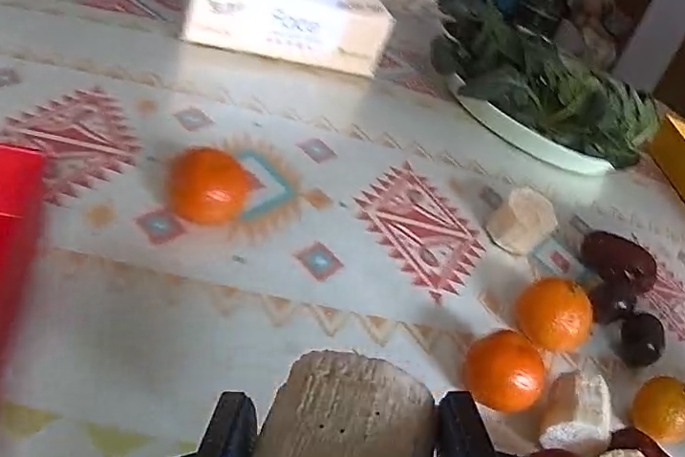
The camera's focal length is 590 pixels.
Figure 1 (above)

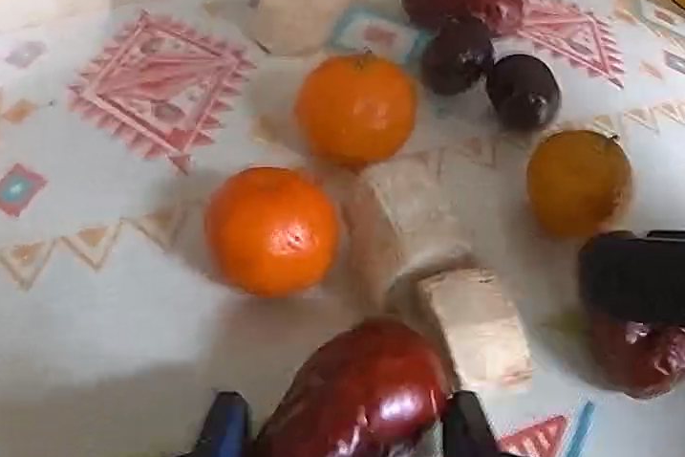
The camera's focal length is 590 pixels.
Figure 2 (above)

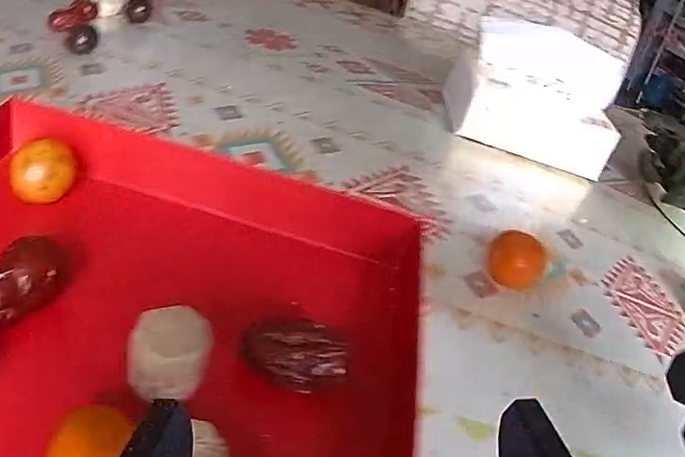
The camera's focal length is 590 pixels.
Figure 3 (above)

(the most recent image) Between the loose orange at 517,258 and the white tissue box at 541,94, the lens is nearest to the loose orange.
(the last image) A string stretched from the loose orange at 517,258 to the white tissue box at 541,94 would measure 196 mm.
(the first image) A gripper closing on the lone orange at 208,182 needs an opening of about 36 mm.
